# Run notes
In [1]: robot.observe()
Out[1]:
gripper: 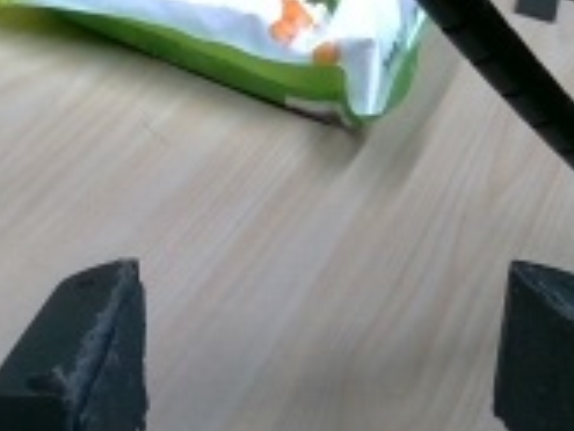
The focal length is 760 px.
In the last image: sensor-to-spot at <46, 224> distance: 23 cm
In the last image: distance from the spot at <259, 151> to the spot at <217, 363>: 10 cm
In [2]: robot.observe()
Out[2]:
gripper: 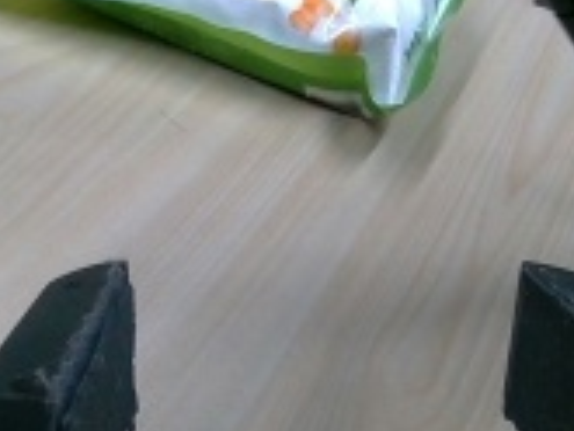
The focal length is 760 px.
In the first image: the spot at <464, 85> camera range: 34 cm
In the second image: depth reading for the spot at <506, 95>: 32 cm
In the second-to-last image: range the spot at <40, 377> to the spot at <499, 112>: 28 cm
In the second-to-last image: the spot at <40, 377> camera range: 7 cm
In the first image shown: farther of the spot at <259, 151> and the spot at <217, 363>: The spot at <259, 151>
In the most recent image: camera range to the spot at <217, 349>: 20 cm
